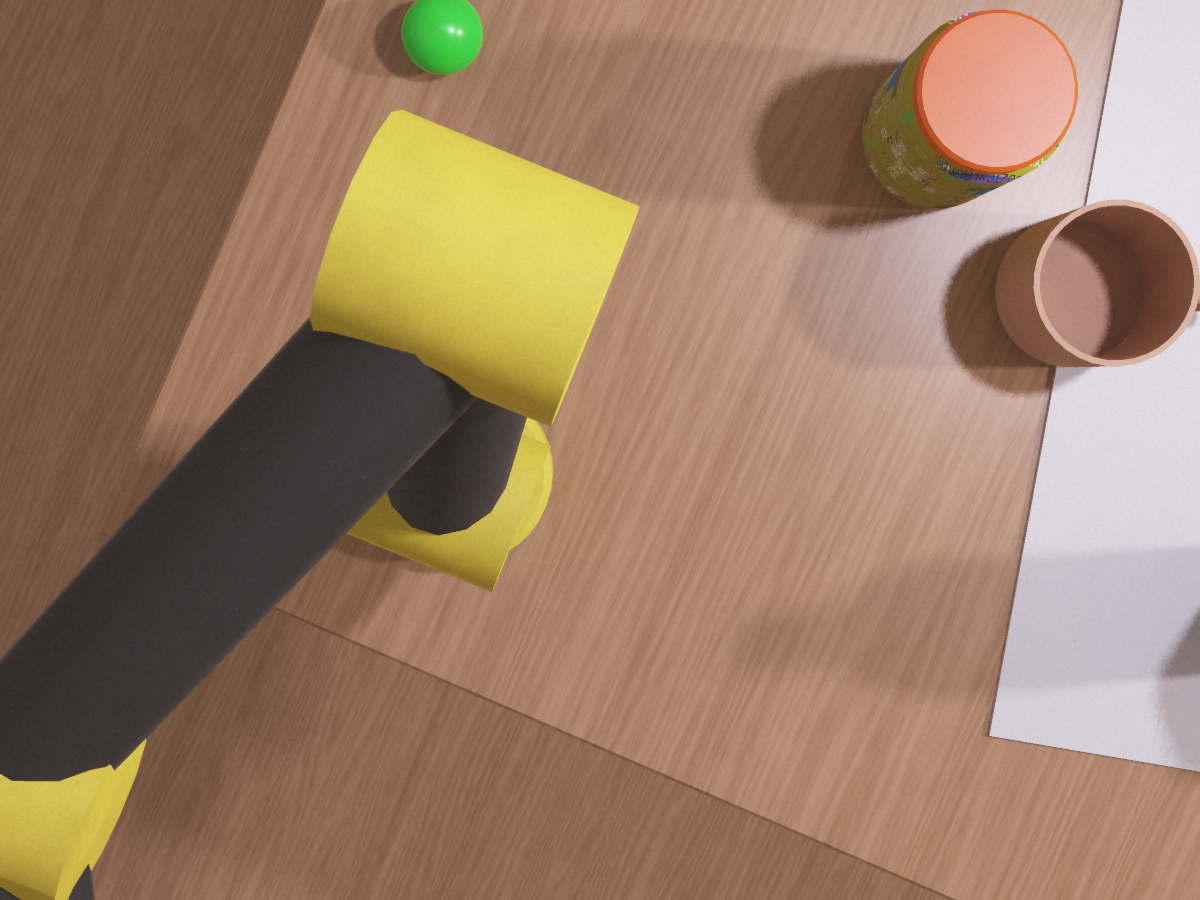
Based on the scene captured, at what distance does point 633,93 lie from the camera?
936 millimetres

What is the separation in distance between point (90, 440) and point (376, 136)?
125.2cm

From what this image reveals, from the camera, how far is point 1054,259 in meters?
0.933

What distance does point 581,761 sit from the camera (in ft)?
5.552

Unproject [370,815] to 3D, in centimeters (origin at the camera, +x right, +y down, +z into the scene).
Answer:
(-22.5, 35.8, 169.4)

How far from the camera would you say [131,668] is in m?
0.570

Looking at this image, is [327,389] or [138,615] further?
[138,615]

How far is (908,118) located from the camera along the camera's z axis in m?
0.808

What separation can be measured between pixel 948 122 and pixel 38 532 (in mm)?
1160

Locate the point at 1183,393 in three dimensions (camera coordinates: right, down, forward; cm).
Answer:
(31.7, -3.1, 94.0)

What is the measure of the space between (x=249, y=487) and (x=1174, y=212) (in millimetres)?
594

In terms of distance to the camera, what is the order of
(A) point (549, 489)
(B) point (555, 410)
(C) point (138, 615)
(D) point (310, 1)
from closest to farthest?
1. (B) point (555, 410)
2. (C) point (138, 615)
3. (A) point (549, 489)
4. (D) point (310, 1)

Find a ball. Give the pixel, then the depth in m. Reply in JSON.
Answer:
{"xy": [442, 35], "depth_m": 0.892}

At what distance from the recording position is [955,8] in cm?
93.4

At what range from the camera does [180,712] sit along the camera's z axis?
1.689m

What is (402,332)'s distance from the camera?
0.510 meters

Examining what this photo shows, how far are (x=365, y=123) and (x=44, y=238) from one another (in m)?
0.840

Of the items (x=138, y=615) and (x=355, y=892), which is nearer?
(x=138, y=615)
